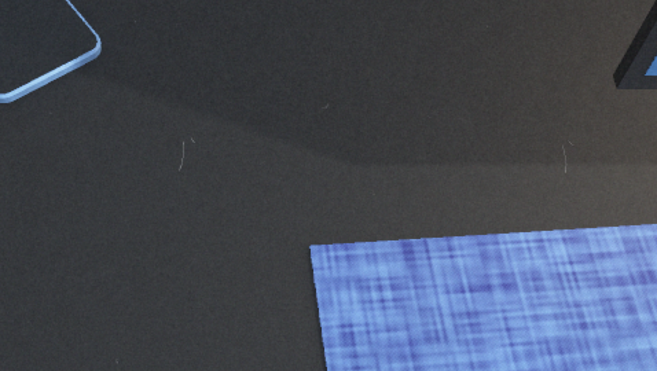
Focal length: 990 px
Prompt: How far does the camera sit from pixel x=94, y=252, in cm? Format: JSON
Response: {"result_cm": 54}

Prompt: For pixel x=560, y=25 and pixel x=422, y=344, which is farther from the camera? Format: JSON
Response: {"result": "pixel x=560, y=25"}

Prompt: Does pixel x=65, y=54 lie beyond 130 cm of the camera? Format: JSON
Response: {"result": false}

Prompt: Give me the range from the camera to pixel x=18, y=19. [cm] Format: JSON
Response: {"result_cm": 61}

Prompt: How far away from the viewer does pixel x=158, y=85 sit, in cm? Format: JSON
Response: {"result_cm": 61}

